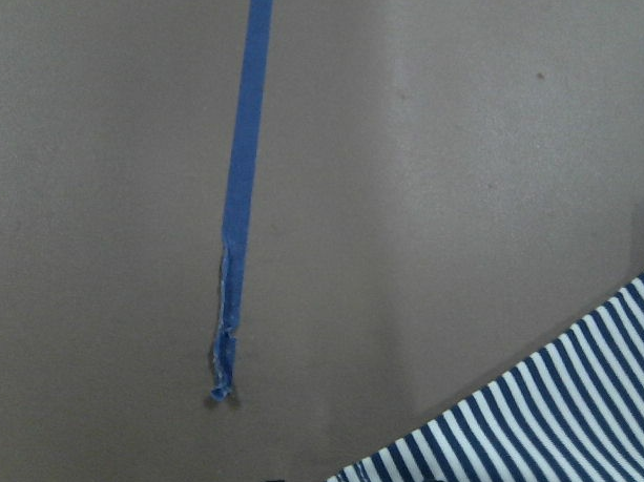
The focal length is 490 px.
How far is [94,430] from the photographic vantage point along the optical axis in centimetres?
16.3

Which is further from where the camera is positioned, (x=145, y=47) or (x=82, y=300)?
(x=145, y=47)

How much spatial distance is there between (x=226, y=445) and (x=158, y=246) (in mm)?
75

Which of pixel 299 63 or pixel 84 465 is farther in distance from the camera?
pixel 299 63

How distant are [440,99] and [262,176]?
82mm

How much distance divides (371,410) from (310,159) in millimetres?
97

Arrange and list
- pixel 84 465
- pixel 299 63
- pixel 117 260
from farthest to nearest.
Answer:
pixel 299 63, pixel 117 260, pixel 84 465

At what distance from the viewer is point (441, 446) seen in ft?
0.534

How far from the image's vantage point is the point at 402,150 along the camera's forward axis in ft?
0.646

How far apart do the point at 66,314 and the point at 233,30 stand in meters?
0.134

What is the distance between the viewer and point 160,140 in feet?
0.640

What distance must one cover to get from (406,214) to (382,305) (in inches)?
1.44

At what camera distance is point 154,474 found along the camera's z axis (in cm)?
15.9

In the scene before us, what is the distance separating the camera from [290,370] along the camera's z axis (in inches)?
6.70

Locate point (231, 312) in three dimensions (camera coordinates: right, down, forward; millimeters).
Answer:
(-33, 26, 176)

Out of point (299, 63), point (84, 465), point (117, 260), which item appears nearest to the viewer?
point (84, 465)

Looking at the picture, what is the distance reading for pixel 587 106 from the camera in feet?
0.677

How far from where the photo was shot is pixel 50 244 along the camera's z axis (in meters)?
0.181

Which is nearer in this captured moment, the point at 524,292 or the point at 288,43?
the point at 524,292

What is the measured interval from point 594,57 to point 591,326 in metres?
0.119

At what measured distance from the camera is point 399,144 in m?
0.198

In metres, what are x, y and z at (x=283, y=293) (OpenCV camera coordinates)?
(-0.014, 0.019, 0.178)

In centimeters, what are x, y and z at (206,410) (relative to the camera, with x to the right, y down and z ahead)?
(-3.9, 5.8, 16.6)
